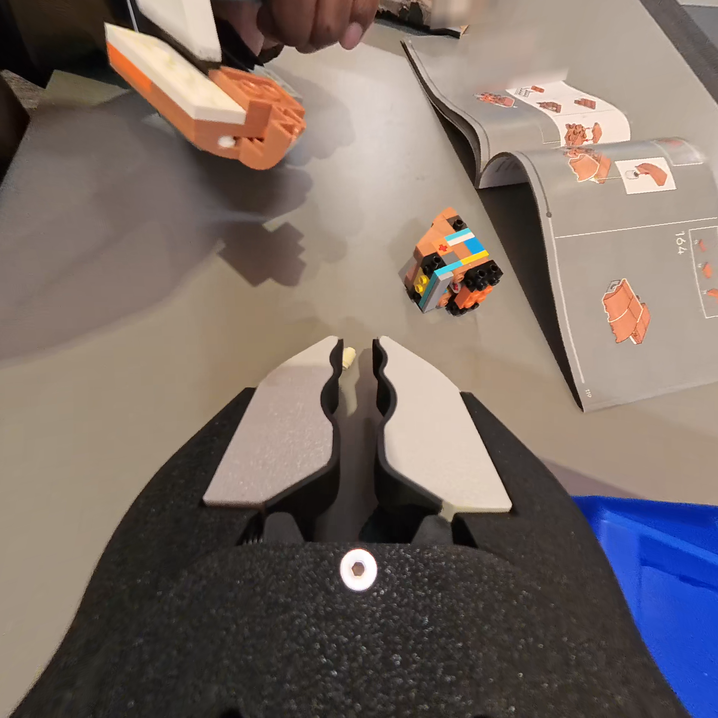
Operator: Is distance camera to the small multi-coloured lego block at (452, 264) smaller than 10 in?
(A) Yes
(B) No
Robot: A
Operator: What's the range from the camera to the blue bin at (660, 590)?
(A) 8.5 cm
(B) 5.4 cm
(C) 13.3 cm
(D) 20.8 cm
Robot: C
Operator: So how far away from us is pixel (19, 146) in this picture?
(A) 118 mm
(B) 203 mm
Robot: B
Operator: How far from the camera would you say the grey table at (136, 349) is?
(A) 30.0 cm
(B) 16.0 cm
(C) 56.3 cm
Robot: B
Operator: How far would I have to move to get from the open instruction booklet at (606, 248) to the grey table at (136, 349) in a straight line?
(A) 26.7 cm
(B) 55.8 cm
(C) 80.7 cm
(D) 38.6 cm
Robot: A
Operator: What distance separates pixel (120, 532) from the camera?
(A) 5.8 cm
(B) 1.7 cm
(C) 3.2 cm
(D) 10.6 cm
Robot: A
